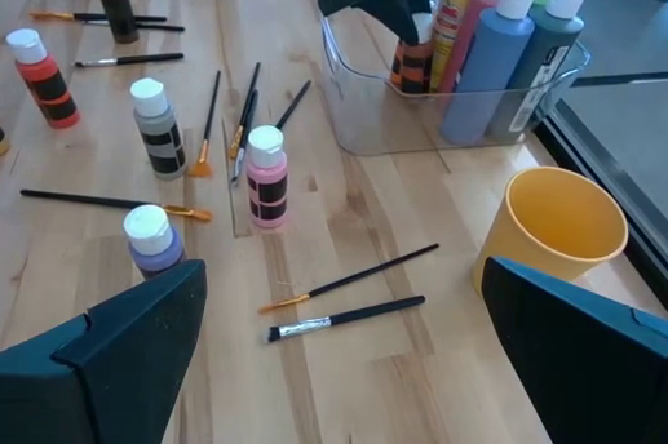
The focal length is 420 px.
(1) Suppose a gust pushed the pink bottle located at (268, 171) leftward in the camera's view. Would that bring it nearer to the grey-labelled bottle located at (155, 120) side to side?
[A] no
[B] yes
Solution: [B]
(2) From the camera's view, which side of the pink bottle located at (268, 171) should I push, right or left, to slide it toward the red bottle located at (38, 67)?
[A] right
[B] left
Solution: [A]
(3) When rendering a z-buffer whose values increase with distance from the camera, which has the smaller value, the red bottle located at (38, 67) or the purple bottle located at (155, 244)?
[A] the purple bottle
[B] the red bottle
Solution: [A]
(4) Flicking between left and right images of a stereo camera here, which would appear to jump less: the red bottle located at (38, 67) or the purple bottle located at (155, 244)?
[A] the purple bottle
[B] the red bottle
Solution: [B]
